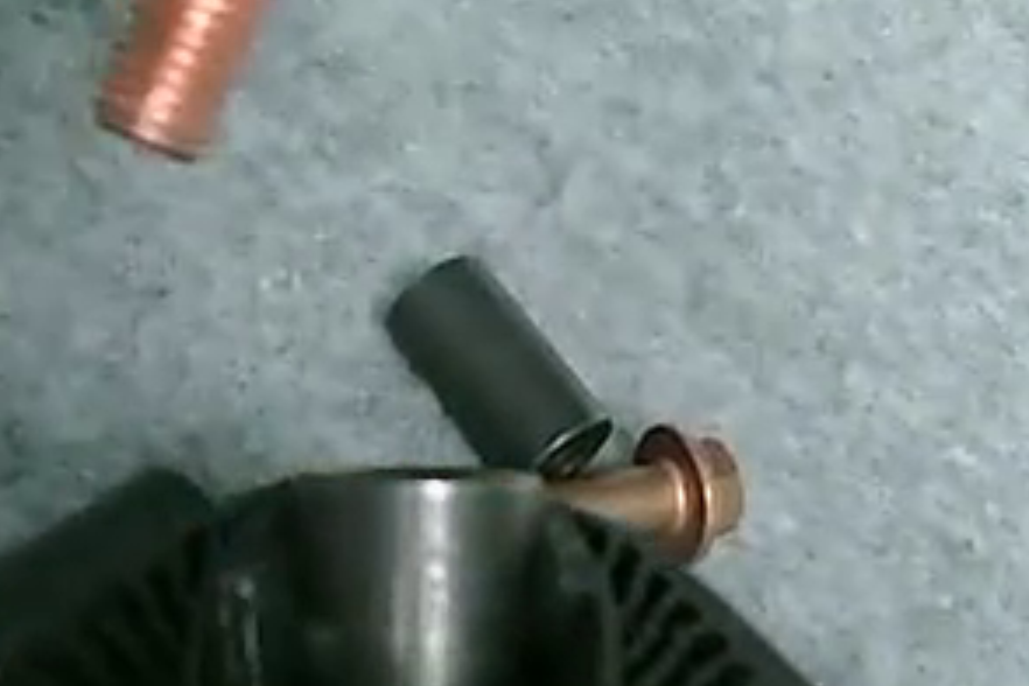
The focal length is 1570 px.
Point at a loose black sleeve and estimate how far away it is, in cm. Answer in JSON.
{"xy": [495, 365], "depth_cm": 22.7}
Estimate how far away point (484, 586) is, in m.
0.114
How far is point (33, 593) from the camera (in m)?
0.175
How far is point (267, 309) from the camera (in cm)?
23.5
